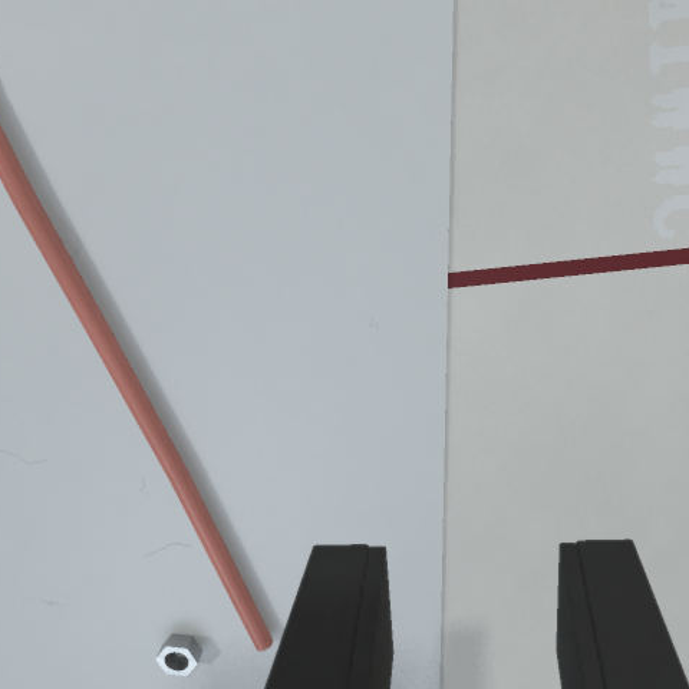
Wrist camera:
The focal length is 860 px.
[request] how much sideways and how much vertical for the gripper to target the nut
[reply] 7.8 cm left, 10.3 cm down
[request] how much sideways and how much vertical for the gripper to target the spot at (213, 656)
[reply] 6.9 cm left, 10.3 cm down
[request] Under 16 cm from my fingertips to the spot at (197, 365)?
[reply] yes
